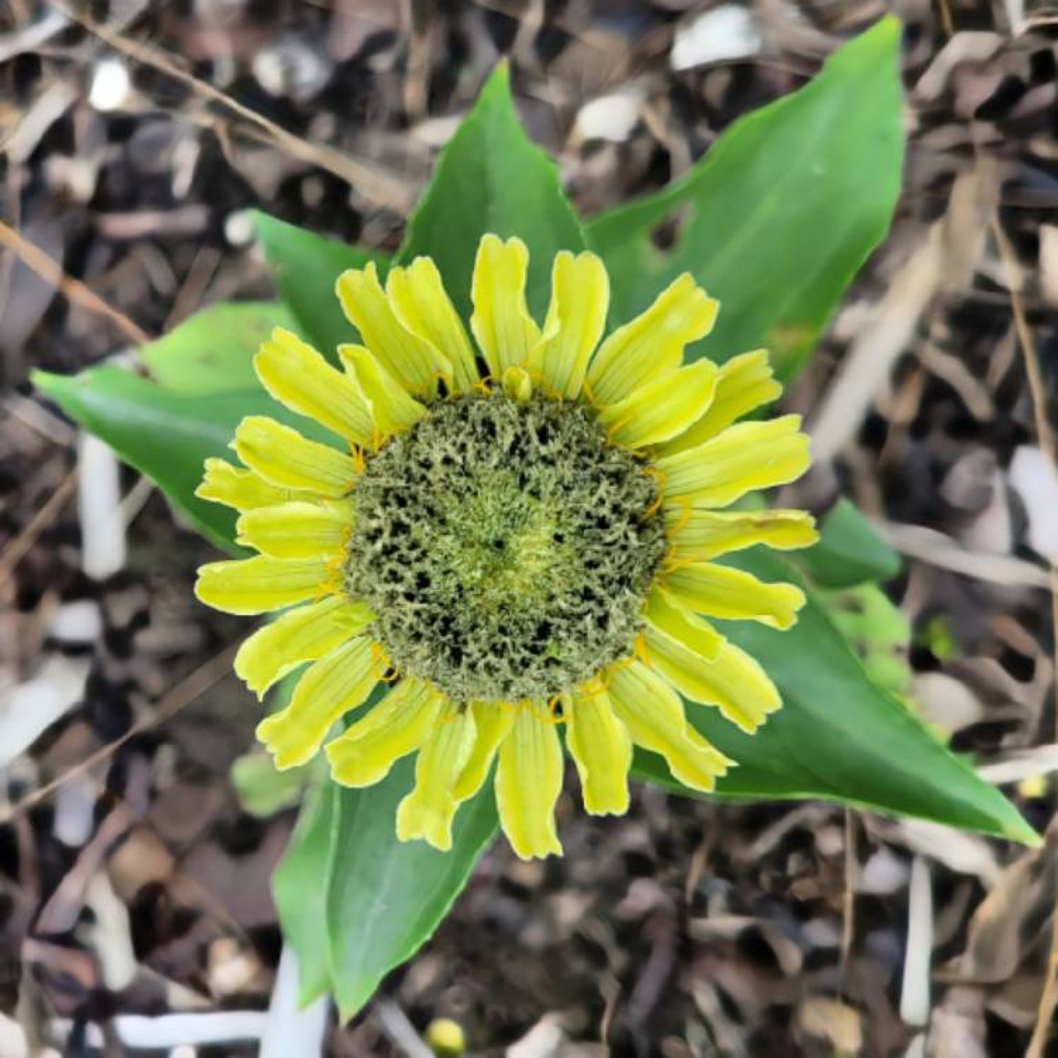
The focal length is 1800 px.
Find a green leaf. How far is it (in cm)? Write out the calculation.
Position in the image: (840, 734)
Edge pixels: (724, 629), (1034, 844)
Span in the image = sqrt((1034 - 724)**2 + (844 - 629)**2) = 377 px
Real span ~ 3.2 cm
Depth = focal length * real span / span in the image = 1800 * 3.2 / 377 = 15.3 cm
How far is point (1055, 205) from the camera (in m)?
0.199
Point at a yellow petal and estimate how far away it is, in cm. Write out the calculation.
Position in the image: (737, 463)
Edge pixels: (663, 485), (807, 439)
Span in the image = sqrt((807 - 663)**2 + (485 - 439)**2) = 151 px
Real span ~ 1.2 cm
Depth = focal length * real span / span in the image = 1800 * 1.2 / 151 = 14.3 cm
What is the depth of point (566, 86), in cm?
20.9
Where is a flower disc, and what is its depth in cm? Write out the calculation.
Position in the image: (504, 546)
Edge pixels: (346, 566), (662, 526)
Span in the image = sqrt((662 - 346)**2 + (566 - 526)**2) = 319 px
Real span ~ 2.5 cm
Depth = focal length * real span / span in the image = 1800 * 2.5 / 319 = 14.1 cm
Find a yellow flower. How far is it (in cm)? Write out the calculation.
Position in the image: (505, 540)
Edge pixels: (243, 676), (776, 392)
Span in the image = sqrt((776 - 243)**2 + (676 - 392)**2) = 604 px
Real span ~ 4.8 cm
Depth = focal length * real span / span in the image = 1800 * 4.8 / 604 = 14.3 cm
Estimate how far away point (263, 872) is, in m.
0.207
